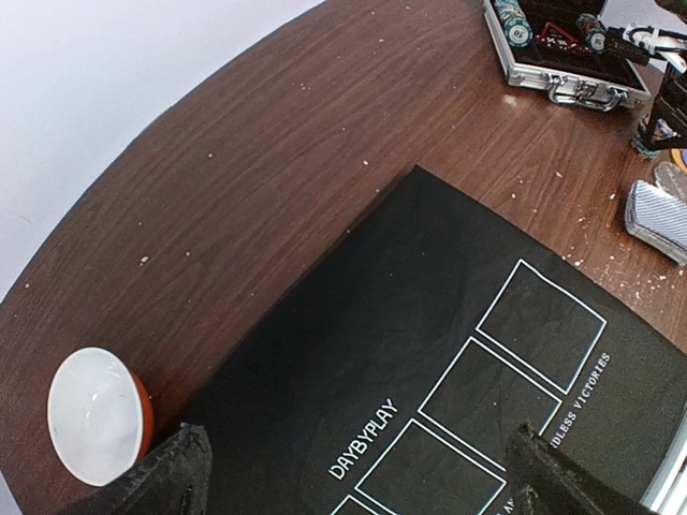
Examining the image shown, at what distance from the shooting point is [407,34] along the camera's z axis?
43.3 cm

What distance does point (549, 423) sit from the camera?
24.4 centimetres

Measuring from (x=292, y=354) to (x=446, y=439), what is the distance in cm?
13.9

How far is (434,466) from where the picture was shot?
242 millimetres

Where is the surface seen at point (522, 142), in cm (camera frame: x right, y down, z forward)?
(18.4, -13.8, 34.9)

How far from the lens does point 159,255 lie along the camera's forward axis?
334mm

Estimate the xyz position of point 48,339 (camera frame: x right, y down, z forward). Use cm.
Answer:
(-35.5, 8.3, 31.1)

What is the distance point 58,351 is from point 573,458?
0.52 meters

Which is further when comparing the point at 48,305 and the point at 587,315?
the point at 48,305

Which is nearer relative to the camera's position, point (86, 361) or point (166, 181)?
point (86, 361)

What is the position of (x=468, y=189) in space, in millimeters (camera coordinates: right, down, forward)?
(111, -76, 331)

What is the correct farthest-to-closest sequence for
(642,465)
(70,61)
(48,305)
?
(48,305)
(70,61)
(642,465)

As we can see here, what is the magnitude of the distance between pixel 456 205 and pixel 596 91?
27.0 centimetres

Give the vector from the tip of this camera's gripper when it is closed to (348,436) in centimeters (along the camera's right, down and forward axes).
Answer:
(-0.5, 7.6, 16.1)

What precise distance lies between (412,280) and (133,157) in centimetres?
38.0

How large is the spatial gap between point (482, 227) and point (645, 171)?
25.5cm

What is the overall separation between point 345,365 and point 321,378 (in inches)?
0.83

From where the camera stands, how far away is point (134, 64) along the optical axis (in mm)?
343

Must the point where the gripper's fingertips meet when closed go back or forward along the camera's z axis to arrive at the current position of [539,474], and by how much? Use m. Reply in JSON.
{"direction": "back", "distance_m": 0.023}

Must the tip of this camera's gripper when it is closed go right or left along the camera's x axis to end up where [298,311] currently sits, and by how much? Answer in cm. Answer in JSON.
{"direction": "left", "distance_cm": 4.6}

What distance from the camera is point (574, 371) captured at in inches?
10.02

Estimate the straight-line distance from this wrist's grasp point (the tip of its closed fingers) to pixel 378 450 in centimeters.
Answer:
17.9

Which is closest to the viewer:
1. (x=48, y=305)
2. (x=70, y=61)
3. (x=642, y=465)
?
(x=642, y=465)

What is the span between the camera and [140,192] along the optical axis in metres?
0.37

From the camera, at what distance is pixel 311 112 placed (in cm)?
38.5

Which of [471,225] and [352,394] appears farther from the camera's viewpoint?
[471,225]

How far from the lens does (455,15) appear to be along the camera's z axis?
451 mm
